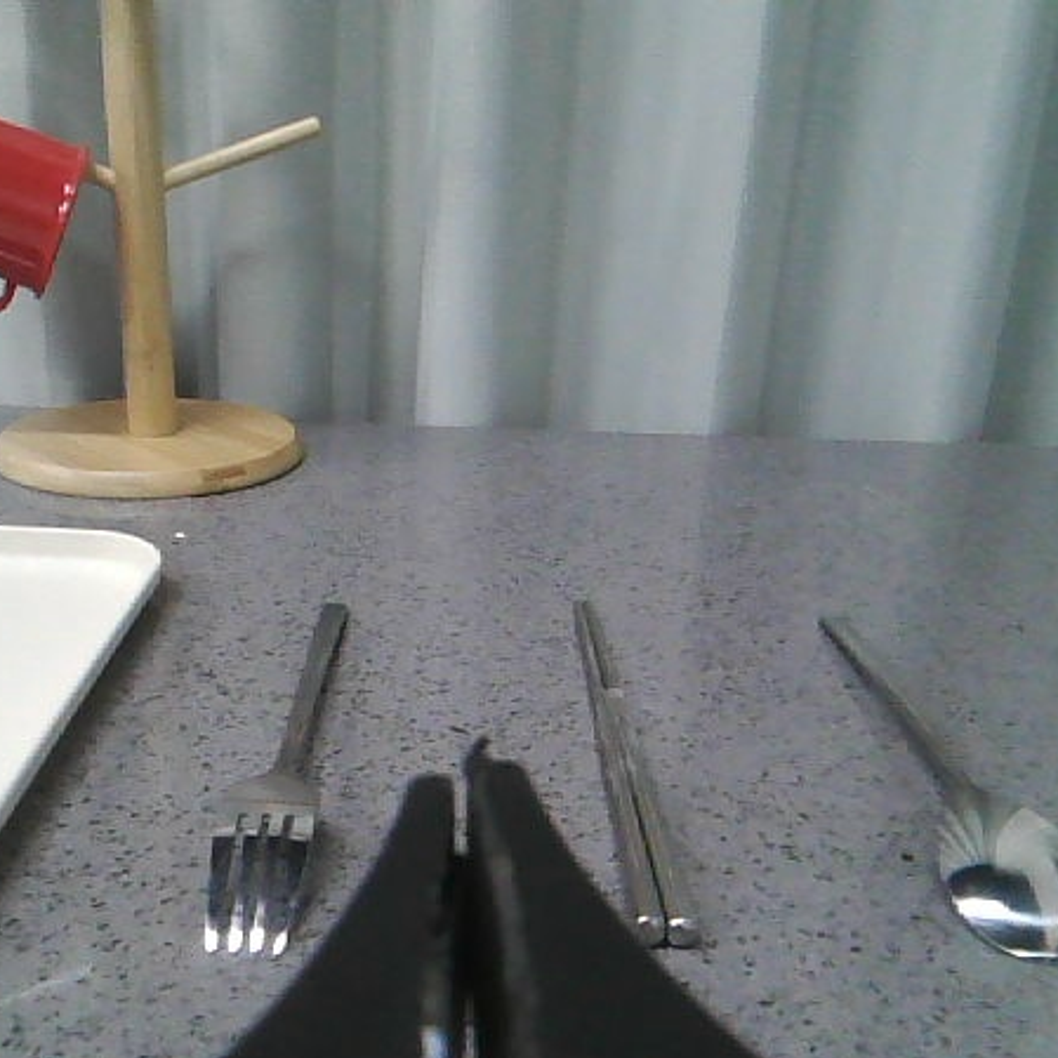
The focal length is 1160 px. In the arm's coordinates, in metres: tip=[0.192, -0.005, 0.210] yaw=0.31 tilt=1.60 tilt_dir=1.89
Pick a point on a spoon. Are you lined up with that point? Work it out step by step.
Spoon: at (1016, 882)
Where the gripper would land if lowered straight down: below the picture
Error right in the picture ~ 0.133 m
Error up in the picture ~ 0.142 m
Picture right, in the arm's axes = (cos(yaw), sin(yaw)) = (cos(0.31), sin(0.31)) = (0.952, 0.305)
Picture up, in the arm's axes = (-sin(yaw), cos(yaw)) = (-0.305, 0.952)
Move = error right * picture right + error up * picture up = 0.133 * (0.952, 0.305) + 0.142 * (-0.305, 0.952) = (0.083, 0.176) m
New position = tip + move = (0.192, -0.005) + (0.083, 0.176) = (0.275, 0.171) m
Distance to move = sqrt(0.083**2 + 0.176**2) = 0.195 m
Lined up (within 0.02 m)? 0.195 >= 0.02, so no
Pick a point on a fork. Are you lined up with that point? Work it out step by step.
Fork: at (258, 849)
Where the gripper would land if lowered straight down: below the picture
Error right in the picture ~ -0.051 m
Error up in the picture ~ 0.140 m
Picture right, in the arm's axes = (cos(yaw), sin(yaw)) = (cos(0.31), sin(0.31)) = (0.952, 0.305)
Picture up, in the arm's axes = (-sin(yaw), cos(yaw)) = (-0.305, 0.952)
Move = error right * picture right + error up * picture up = -0.051 * (0.952, 0.305) + 0.140 * (-0.305, 0.952) = (-0.091, 0.118) m
New position = tip + move = (0.192, -0.005) + (-0.091, 0.118) = (0.101, 0.113) m
Distance to move = sqrt((-0.091)**2 + 0.118**2) = 0.149 m
Lined up (within 0.02 m)? 0.149 >= 0.02, so no
